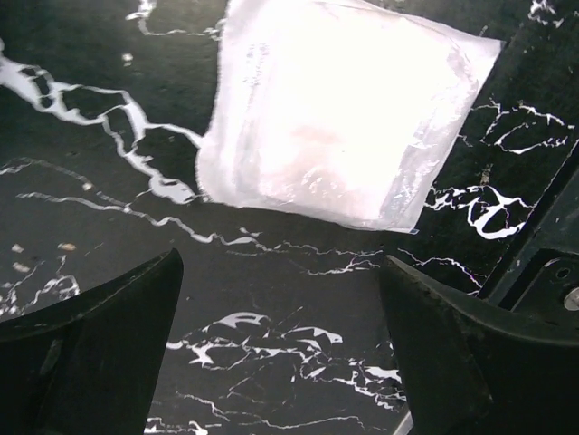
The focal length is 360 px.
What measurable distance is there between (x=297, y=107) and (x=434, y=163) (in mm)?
67

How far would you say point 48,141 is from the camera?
151 millimetres

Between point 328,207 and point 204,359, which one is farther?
point 204,359

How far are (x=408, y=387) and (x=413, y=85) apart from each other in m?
0.114

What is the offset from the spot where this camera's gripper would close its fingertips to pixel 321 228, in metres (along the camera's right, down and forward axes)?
(0.022, -0.014, 0.034)

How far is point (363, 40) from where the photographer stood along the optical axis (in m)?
0.137

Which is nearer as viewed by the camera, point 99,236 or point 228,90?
point 228,90

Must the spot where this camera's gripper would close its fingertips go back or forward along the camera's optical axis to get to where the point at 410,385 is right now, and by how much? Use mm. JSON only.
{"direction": "back", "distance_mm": 36}

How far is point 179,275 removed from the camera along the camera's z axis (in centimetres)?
15.0

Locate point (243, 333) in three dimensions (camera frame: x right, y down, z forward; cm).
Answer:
(-2.4, 6.9, 21.5)

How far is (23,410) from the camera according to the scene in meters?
0.064

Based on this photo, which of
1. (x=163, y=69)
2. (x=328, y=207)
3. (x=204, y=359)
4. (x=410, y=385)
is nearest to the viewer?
(x=410, y=385)

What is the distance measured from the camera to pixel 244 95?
0.470 feet

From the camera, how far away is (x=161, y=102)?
147mm

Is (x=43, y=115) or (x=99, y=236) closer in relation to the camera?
(x=43, y=115)

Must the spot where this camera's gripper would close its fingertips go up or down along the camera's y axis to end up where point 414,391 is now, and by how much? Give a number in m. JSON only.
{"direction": "down", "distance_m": 0.034}

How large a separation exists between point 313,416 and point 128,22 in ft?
0.875

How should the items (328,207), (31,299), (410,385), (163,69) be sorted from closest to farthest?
1. (410,385)
2. (163,69)
3. (328,207)
4. (31,299)

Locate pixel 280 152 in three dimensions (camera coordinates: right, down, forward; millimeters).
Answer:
(-1, -29, 155)

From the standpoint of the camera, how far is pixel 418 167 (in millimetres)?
162

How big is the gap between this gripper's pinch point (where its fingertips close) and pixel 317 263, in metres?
0.049

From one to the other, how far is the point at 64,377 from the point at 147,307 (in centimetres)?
4.3

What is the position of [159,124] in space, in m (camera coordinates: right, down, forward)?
(-0.053, -0.041, 0.152)

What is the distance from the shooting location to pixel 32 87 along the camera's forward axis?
141 mm

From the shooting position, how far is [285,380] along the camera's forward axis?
0.781 ft

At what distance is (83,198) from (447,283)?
20.0 centimetres
